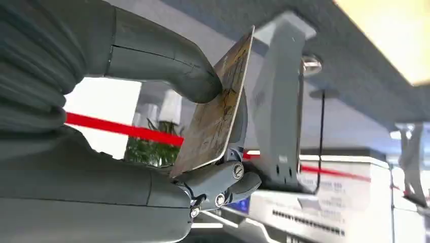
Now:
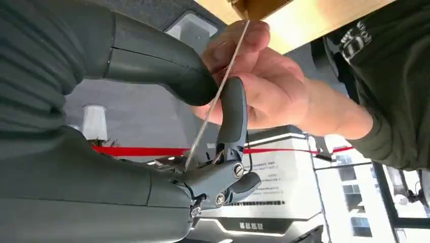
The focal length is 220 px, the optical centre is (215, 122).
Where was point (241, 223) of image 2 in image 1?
[288, 238]
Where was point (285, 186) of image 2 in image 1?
[348, 214]
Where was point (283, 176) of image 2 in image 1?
[349, 203]
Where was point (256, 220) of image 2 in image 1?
[305, 241]
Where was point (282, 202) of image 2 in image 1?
[341, 232]
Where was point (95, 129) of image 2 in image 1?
[171, 112]
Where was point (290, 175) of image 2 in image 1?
[358, 205]
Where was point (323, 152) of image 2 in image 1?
[415, 195]
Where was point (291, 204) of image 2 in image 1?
[352, 238]
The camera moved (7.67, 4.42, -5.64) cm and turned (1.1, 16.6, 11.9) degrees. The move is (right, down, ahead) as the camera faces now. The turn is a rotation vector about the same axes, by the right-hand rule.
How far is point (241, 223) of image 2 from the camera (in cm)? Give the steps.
In image 1: (288, 238)
Lens distortion: small
Corrected for the turn = (288, 238) rotated by (-1.1, -16.6, -11.9) degrees = (244, 225)
Disparity in x = 244 − 241 = 3 px, too small to triangulate
Depth ≈ 614.7 cm
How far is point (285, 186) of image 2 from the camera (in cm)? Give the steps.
In image 1: (348, 214)
Lens distortion: small
Corrected for the turn = (348, 214) rotated by (-1.1, -16.6, -11.9) degrees = (287, 187)
Disparity in x = 287 − 285 = 2 px, too small to triangulate
Depth ≈ 545.6 cm
